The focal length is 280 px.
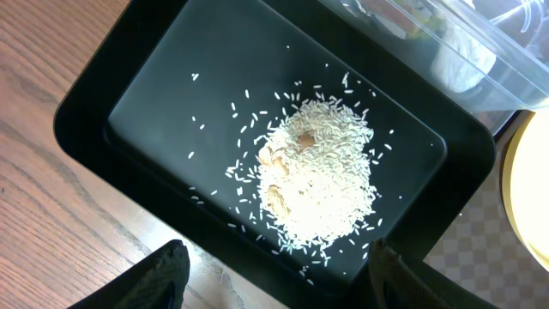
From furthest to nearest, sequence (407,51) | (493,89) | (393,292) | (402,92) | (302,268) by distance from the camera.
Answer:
(302,268) → (402,92) → (407,51) → (493,89) → (393,292)

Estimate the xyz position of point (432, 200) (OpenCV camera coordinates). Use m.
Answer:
(0.126, 0.037, 0.223)

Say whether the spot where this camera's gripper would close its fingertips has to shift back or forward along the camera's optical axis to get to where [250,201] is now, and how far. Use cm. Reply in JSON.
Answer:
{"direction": "forward", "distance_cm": 13.6}

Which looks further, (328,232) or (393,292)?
(328,232)

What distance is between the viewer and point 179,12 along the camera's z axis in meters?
0.221

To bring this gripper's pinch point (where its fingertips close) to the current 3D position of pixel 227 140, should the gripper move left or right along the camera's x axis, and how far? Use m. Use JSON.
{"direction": "left", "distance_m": 0.039}

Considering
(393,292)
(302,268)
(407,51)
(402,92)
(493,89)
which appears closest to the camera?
(393,292)

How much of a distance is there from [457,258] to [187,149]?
248 mm

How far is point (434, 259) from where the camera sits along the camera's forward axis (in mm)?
238

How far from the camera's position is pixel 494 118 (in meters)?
0.222

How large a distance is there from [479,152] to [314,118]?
0.123 m

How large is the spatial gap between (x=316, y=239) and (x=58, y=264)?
0.727 ft

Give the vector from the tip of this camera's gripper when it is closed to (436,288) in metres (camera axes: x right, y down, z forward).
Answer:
(0.035, -0.005, -0.036)

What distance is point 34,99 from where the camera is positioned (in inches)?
8.93

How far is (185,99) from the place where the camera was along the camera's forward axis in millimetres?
225

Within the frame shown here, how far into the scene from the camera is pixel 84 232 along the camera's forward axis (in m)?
0.234

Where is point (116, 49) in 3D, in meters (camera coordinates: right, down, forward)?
(-0.113, -0.075, 0.195)

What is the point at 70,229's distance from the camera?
234mm

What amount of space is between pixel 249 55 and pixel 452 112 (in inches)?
6.24

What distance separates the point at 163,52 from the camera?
8.78 inches

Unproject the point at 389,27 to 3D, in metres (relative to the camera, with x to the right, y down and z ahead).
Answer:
(0.076, -0.086, 0.186)

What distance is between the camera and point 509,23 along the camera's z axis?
8.77 inches

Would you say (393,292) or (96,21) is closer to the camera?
(393,292)

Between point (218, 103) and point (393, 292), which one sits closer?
point (393, 292)

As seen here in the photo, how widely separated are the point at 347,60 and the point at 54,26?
23.9cm

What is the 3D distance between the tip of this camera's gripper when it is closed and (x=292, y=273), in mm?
155

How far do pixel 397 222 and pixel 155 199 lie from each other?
19.6 cm
